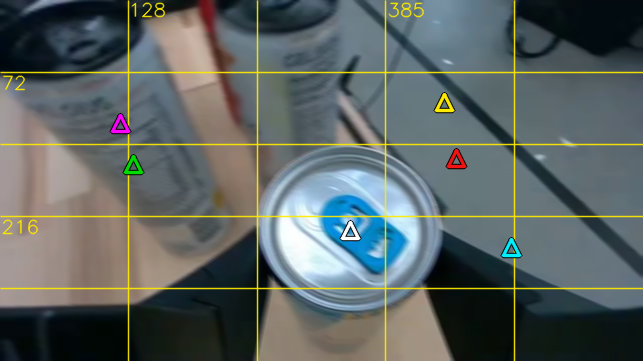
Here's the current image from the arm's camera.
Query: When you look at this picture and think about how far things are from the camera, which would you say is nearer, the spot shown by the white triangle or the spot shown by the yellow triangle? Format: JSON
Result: {"value": "spot shown by the white triangle"}
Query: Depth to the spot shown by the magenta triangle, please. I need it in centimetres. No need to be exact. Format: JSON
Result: {"value_cm": 13}
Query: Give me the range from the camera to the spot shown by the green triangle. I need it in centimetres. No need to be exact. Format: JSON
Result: {"value_cm": 15}
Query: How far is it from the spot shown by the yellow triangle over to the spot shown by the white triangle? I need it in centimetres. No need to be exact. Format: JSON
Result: {"value_cm": 171}
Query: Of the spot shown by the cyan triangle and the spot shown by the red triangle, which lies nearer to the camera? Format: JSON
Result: {"value": "spot shown by the cyan triangle"}
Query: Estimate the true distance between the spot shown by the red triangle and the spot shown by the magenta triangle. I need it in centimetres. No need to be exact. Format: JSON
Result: {"value_cm": 147}
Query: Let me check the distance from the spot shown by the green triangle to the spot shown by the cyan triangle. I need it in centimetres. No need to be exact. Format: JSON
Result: {"value_cm": 133}
